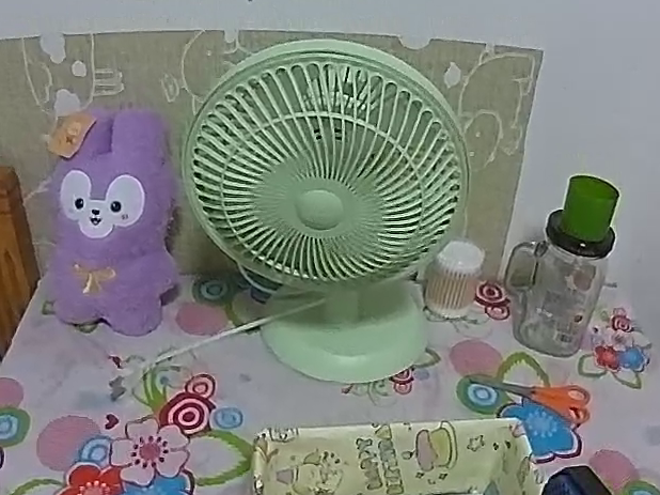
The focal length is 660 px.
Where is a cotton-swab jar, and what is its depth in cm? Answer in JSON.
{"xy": [456, 280], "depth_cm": 67.2}
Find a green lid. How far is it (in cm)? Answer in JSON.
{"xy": [591, 209], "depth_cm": 55.6}
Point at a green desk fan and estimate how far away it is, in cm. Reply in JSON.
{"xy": [329, 211], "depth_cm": 46.6}
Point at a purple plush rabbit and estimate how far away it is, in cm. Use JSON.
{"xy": [109, 233], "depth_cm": 62.7}
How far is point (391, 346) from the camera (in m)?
0.639
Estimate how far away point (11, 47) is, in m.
0.616
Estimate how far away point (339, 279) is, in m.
0.522
